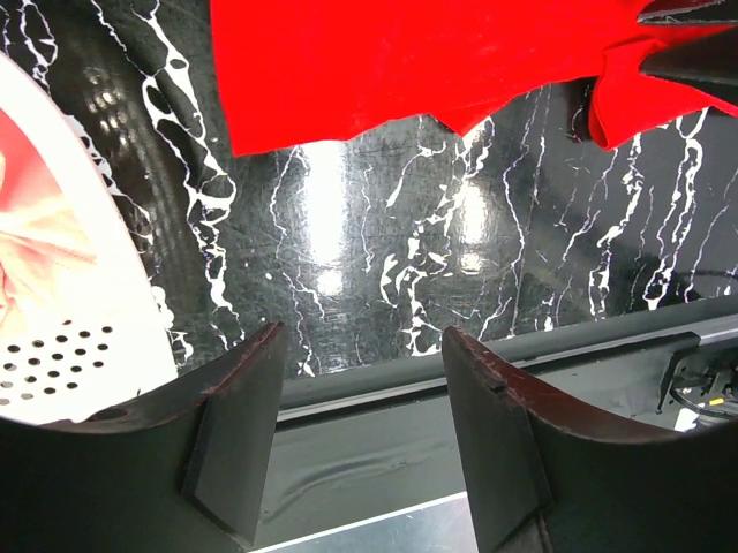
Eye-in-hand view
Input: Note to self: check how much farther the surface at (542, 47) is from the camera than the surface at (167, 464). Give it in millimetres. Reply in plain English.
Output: I'd say 180mm.
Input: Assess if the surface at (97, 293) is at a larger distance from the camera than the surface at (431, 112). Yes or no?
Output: No
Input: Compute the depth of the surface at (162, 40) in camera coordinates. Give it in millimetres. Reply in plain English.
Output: That's 208mm.
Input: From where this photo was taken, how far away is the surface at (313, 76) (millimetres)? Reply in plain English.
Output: Roughly 224mm from the viewpoint.
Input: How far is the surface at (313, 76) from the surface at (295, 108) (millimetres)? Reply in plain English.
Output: 18mm or so.
